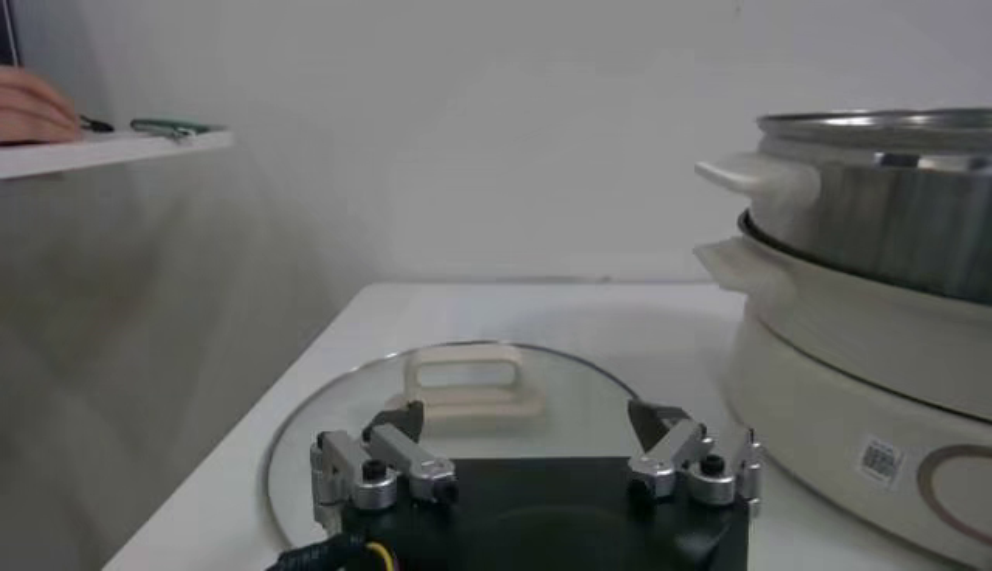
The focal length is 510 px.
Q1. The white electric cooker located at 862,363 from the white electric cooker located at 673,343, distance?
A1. ~25.7 cm

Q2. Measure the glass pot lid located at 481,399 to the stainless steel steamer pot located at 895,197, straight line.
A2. ~26.3 cm

